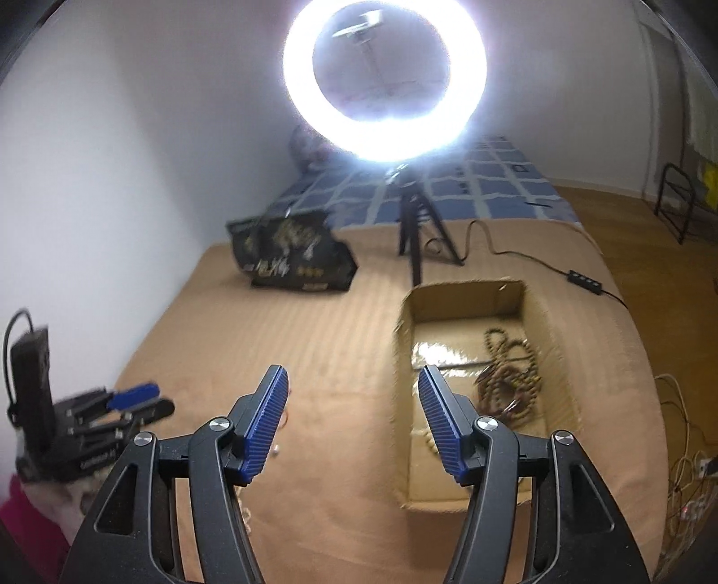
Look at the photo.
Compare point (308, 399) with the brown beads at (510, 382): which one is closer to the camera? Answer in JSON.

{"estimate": "brown beads at (510, 382)"}

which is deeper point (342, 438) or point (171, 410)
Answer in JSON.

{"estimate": "point (342, 438)"}

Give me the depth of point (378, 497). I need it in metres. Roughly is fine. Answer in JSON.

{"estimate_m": 0.23}

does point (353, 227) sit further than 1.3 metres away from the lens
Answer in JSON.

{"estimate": false}

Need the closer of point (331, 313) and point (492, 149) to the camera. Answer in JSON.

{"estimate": "point (331, 313)"}

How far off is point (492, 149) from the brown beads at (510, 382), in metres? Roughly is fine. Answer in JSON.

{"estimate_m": 1.13}

